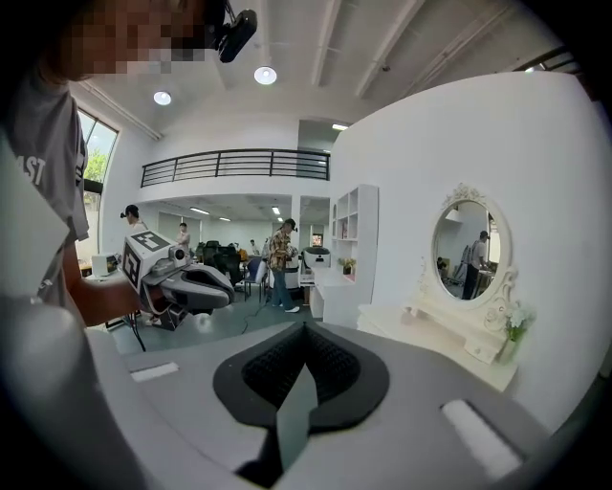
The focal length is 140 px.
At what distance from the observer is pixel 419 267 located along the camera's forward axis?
93.4 cm

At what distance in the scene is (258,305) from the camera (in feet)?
8.440

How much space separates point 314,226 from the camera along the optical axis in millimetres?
5561

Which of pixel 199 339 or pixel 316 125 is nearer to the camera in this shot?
pixel 199 339

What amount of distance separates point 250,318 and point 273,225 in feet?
14.504

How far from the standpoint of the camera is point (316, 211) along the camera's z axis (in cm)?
504.4

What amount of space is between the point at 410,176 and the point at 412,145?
279 mm

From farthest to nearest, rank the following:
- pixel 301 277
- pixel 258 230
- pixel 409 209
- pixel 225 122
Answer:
pixel 258 230
pixel 225 122
pixel 301 277
pixel 409 209

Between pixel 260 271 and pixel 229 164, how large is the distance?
3.141m

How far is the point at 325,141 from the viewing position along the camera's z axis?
3.972 m

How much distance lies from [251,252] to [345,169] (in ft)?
15.651

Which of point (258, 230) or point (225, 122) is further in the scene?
point (258, 230)

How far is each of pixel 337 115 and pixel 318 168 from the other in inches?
76.32

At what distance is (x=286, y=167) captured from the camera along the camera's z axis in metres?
3.635

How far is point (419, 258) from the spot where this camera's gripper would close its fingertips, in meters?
1.201

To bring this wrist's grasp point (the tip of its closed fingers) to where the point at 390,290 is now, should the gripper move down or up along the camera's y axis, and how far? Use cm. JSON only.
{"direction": "down", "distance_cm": 37.9}

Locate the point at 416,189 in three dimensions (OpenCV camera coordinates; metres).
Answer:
(0.875, -0.463, 0.950)

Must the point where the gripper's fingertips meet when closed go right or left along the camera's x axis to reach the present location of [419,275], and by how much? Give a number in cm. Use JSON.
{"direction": "right", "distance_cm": 85.9}

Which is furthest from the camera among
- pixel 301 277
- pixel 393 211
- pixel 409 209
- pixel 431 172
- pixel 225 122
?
pixel 225 122

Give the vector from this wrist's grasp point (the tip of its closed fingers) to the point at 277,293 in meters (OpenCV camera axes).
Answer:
(-0.561, 0.848, 2.587)

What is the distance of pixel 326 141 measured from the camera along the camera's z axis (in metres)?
3.974

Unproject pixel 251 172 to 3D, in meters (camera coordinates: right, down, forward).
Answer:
(-1.498, -2.012, 3.534)

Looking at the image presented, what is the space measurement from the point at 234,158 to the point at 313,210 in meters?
2.964

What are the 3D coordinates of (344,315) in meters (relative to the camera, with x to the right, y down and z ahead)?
(0.457, 0.835, 1.635)

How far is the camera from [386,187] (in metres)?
1.368

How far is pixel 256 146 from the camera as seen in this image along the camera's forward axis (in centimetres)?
353.1

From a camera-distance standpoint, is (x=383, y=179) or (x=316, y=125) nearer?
(x=383, y=179)
